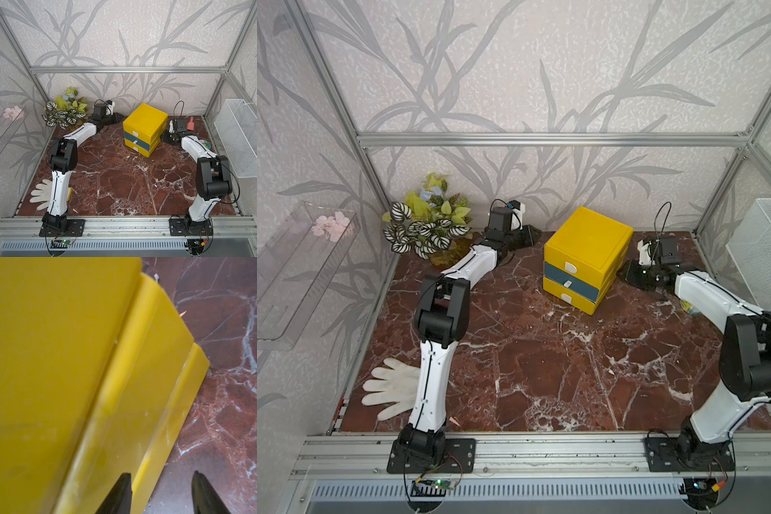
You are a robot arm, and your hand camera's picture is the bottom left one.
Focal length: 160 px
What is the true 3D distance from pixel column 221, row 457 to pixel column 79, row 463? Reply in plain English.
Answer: About 158 mm.
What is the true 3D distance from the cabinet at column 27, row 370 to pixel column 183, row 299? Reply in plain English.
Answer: About 223 mm.
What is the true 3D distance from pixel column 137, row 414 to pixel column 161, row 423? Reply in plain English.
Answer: About 46 mm.
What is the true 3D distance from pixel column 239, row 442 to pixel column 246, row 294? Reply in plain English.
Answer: About 164 mm.
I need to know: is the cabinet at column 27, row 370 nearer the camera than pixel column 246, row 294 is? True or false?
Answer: true
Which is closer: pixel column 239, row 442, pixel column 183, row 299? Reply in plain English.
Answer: Pixel column 239, row 442 is the nearer one.
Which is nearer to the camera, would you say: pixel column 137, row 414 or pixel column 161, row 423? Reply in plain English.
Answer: pixel column 137, row 414
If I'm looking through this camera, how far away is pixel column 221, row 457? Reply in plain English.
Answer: 162 mm.
